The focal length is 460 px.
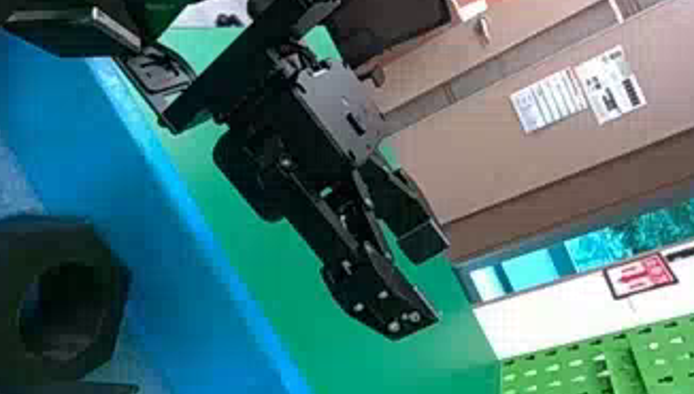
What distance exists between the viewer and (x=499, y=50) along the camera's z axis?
2281mm

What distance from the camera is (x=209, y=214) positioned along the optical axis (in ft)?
1.547

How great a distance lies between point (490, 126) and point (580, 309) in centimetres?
124.1

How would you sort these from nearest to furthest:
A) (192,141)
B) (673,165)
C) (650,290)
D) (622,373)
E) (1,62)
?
(1,62) < (192,141) < (622,373) < (650,290) < (673,165)

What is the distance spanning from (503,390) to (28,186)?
0.976 m

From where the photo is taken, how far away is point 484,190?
239.4 cm

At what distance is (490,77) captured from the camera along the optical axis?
2.329 m

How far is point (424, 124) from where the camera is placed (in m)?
2.415

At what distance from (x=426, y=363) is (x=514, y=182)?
5.839ft

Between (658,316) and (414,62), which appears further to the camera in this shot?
(414,62)

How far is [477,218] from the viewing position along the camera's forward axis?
8.104ft

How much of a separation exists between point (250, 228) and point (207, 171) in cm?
7.7

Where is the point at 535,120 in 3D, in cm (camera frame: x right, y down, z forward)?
(91.9, -37.3, 223.1)

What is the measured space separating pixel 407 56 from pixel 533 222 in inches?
42.96

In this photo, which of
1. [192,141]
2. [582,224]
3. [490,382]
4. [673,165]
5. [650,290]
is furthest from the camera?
[582,224]

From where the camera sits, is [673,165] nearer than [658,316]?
No

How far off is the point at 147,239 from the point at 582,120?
89.19 inches

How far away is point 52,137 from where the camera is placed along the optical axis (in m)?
0.311

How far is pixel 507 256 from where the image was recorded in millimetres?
3011

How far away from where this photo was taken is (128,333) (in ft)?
1.090

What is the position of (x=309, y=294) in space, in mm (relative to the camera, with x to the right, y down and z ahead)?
(-45, 119, 556)

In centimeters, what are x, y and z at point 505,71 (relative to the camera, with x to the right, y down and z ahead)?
(79.3, -62.6, 230.0)
